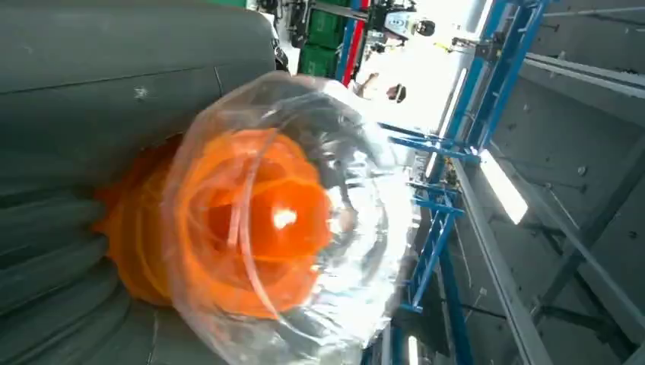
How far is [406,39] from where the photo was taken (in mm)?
3579

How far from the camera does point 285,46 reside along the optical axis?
1.08 meters

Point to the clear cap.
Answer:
[289,220]
